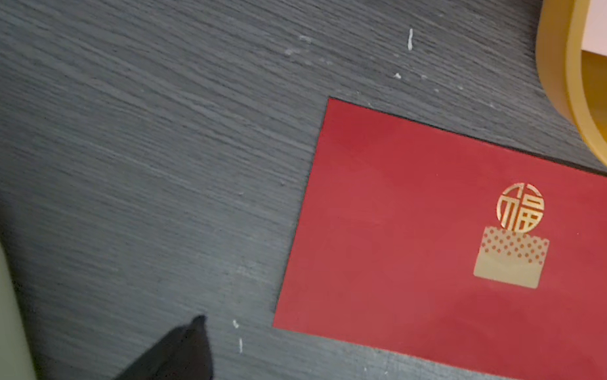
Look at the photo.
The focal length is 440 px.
The distance from the camera to the red envelope @ (376, 215) is 224 mm.
Seen from the camera, of the spot at pixel (462, 318) and the spot at pixel (486, 35) the further one is the spot at pixel (462, 318).
The spot at pixel (277, 281) is at a depth of 239 mm.
From the spot at pixel (486, 35) to the red envelope @ (376, 215) it is 101 mm.
